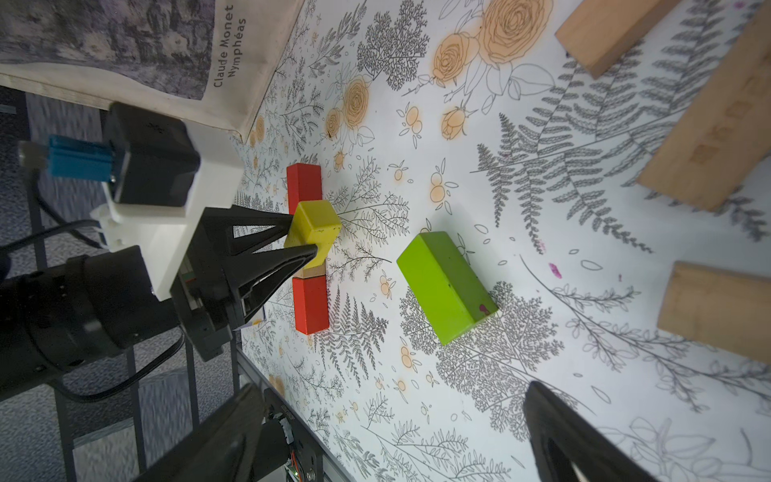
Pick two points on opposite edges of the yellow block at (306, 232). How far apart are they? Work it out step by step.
Physical size ≈ 4.0 cm
Edges: (290, 226), (334, 242)
Size in pixels = √((334 − 290)² + (242 − 226)²) = 47 px
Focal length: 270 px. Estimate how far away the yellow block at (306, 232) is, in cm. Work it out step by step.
Depth = focal length × physical size ÷ size in pixels = 270 × 4.0 ÷ 47 = 23.0 cm
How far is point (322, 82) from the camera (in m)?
0.298
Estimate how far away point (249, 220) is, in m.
0.218
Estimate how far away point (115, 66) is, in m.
0.282
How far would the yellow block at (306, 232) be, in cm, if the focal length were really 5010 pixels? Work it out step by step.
Depth = focal length × physical size ÷ size in pixels = 5010 × 4.0 ÷ 47 = 426.4 cm
